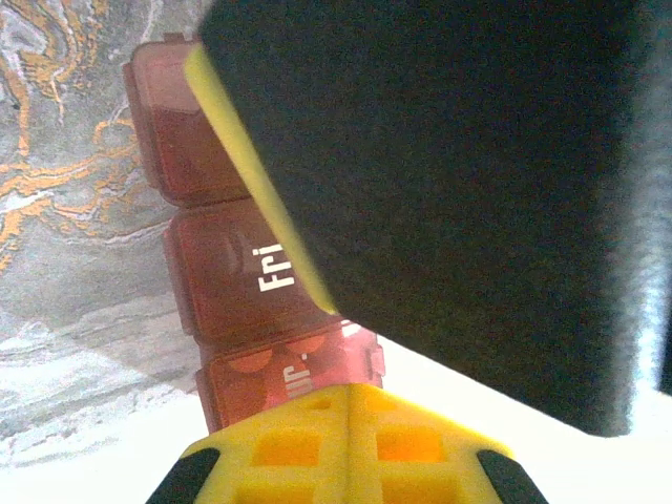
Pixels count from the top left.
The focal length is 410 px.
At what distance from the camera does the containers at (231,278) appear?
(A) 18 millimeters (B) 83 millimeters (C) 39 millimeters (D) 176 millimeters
B
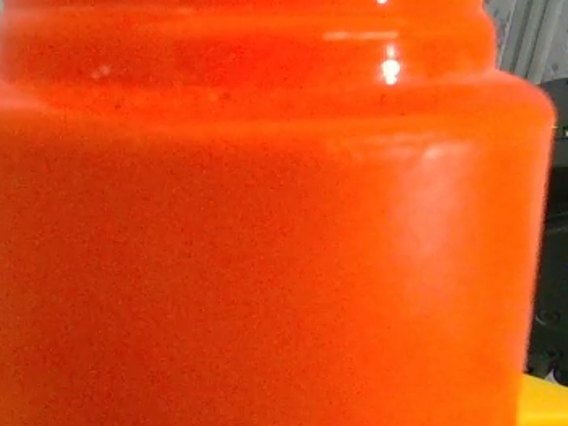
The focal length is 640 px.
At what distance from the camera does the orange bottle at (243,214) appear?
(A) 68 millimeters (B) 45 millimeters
B
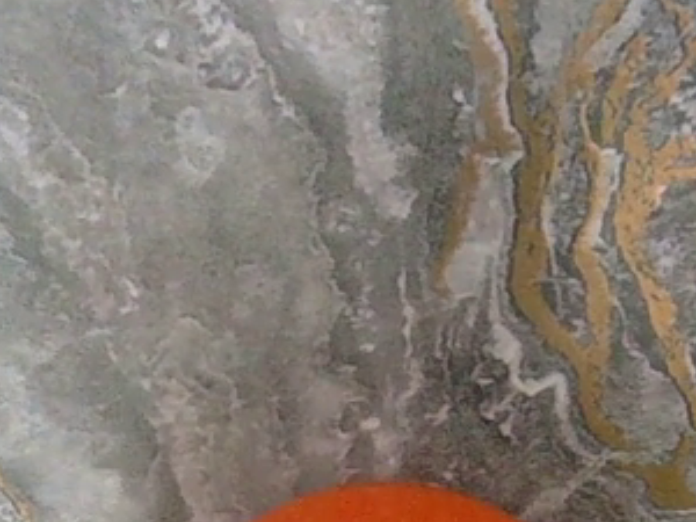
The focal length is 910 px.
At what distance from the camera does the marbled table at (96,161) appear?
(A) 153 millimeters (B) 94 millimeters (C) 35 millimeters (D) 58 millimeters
B
